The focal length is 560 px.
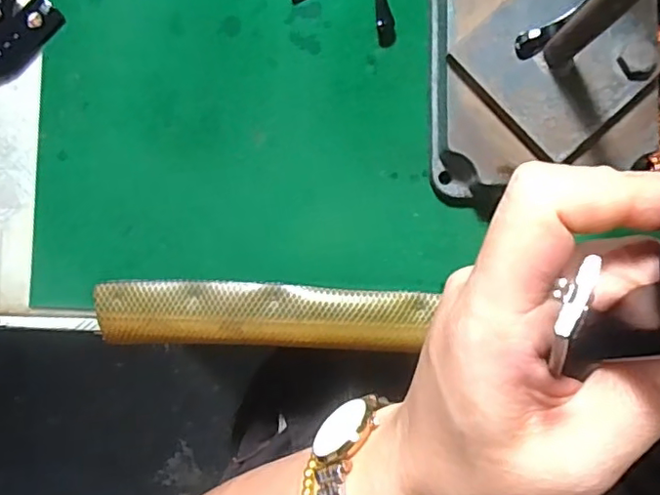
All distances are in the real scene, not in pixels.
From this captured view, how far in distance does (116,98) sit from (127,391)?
3.201ft

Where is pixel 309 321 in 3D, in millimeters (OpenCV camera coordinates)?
(-12, 42, 325)

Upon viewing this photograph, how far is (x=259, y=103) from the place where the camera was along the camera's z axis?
328mm

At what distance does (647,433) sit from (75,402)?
50.47 inches

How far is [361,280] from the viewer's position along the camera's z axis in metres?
0.327

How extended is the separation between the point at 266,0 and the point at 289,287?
0.170m

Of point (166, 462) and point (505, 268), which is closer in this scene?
point (505, 268)

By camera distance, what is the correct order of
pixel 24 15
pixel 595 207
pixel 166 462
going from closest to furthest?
pixel 595 207
pixel 24 15
pixel 166 462

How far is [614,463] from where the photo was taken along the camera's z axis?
150 mm

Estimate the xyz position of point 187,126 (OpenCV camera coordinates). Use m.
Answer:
(-0.084, -0.072, 0.326)

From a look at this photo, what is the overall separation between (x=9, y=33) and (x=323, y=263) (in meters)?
0.234

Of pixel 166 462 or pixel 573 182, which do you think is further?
pixel 166 462

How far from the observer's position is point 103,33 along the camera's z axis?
1.083ft

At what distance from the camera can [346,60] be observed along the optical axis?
1.070 ft

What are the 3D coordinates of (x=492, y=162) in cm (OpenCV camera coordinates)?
(8.4, -4.4, 29.3)

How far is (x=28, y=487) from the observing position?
124.7 cm

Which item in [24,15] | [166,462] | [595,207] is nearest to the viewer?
[595,207]

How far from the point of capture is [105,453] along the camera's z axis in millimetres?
1204

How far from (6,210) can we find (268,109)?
0.560ft

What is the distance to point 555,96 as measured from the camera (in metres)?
0.283

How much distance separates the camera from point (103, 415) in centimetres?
120.5

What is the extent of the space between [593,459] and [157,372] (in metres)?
1.111

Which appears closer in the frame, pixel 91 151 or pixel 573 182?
pixel 573 182
